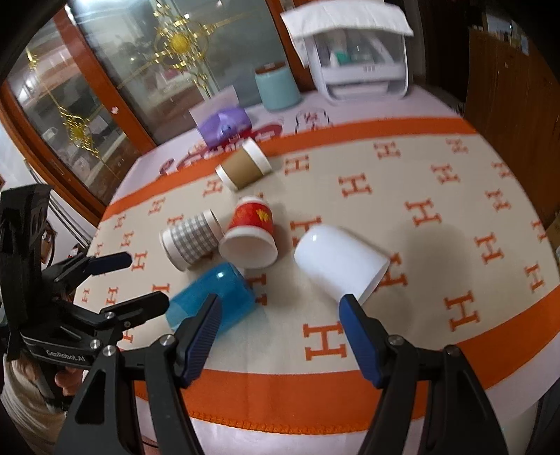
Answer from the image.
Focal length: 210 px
The width across the brown cup seen at x=243, y=168 works out to 0.084 metres.
In terms of distance to the camera, between the red paper cup seen at x=250, y=235 and the teal canister the larger belongs to the teal canister.
Of the purple tissue pack and the grey checked cup seen at x=191, y=242, the more remote from the camera is the purple tissue pack.
Given the brown cup seen at x=243, y=168 and the blue plastic cup seen at x=224, y=282, the farther one from the lens is the brown cup.
